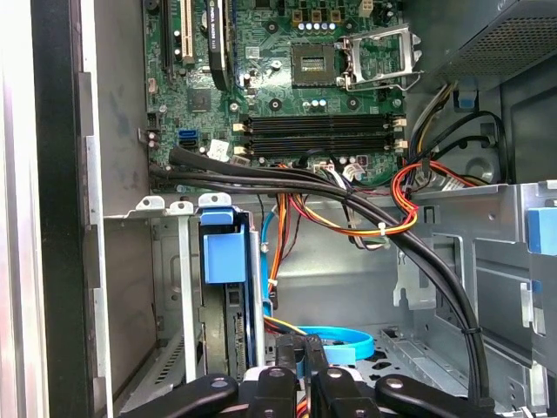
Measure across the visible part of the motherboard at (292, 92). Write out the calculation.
Physical span ~ 24.4 cm
Opposite edges: (146, 91), (402, 93)
Span in pixels = sqrt((402 - 146)**2 + (93 - 91)**2) = 256 px
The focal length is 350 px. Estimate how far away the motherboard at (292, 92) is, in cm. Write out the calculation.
Distance = focal length * physical span / span in pixels = 350 * 24.4 / 256 = 33.4 cm
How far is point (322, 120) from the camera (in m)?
0.324
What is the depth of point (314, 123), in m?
0.324
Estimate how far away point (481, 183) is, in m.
0.328
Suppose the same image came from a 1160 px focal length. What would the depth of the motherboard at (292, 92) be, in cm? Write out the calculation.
Distance = focal length * physical span / span in pixels = 1160 * 24.4 / 256 = 110.6 cm
